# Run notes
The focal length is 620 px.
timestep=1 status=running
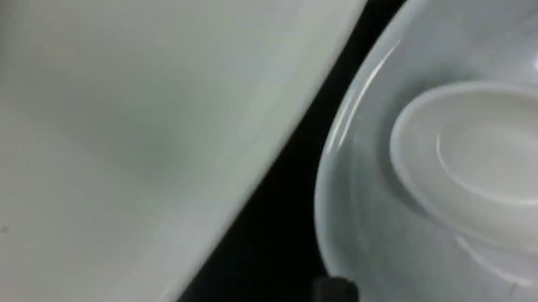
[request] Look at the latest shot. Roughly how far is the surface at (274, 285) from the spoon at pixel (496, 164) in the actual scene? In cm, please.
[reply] Estimated: 6.7 centimeters.
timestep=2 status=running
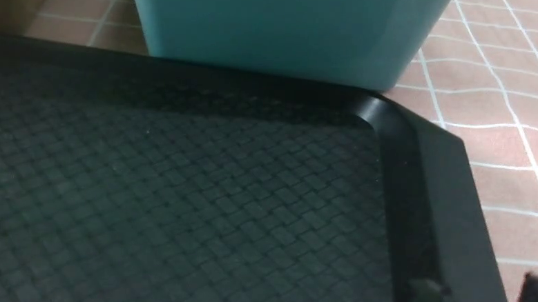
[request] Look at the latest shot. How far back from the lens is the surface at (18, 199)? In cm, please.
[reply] Estimated at 29.9 centimeters.
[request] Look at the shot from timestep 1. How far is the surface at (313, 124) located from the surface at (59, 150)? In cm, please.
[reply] Estimated: 6.7 centimeters.
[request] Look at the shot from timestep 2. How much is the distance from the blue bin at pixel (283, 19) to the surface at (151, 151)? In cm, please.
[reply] About 11.4 centimeters apart.
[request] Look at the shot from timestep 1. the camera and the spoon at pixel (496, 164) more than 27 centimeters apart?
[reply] No.
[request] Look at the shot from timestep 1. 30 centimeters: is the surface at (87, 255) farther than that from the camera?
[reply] No.
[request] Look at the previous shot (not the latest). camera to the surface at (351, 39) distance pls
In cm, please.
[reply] Roughly 15.6 centimeters.
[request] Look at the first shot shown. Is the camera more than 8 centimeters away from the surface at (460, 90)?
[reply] Yes.
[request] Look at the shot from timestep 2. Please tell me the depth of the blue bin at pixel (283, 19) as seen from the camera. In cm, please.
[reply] I'd estimate 37.6 centimeters.
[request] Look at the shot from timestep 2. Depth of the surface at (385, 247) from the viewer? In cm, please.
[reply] About 30.6 centimeters.
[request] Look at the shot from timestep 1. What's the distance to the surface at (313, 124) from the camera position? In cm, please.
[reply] I'd estimate 16.2 centimeters.
